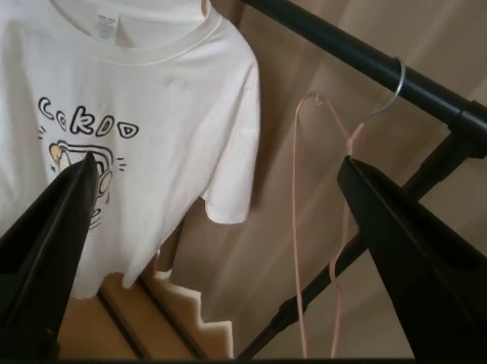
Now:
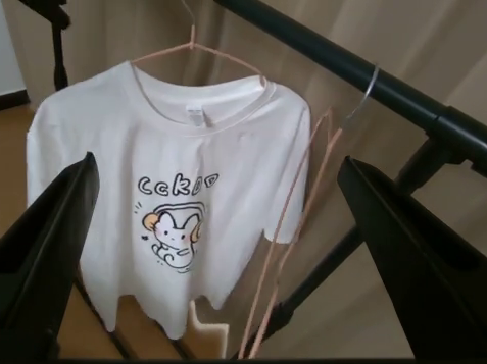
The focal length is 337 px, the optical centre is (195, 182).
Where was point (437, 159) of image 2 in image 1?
[457, 153]
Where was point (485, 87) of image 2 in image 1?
out of view
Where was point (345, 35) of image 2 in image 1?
[363, 32]
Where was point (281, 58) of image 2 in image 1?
[297, 55]
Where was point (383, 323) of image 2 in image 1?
[394, 321]
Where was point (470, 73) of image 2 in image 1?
out of view
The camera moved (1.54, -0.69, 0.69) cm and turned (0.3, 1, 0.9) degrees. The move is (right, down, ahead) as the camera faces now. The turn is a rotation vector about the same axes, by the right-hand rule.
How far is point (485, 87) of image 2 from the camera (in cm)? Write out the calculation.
Same point in image 1: out of view, so can't triangulate
Depth ≈ 38.4 cm
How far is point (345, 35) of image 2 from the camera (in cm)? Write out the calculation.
Same point in image 1: (363, 32)
Lens distortion: small
With the camera's turn undone = (363, 32) rotated by (-0.3, -1, -0.9) degrees = (353, 33)
Disparity in x = 353 − 345 = 8 px, too small to triangulate
Depth ≈ 49.5 cm
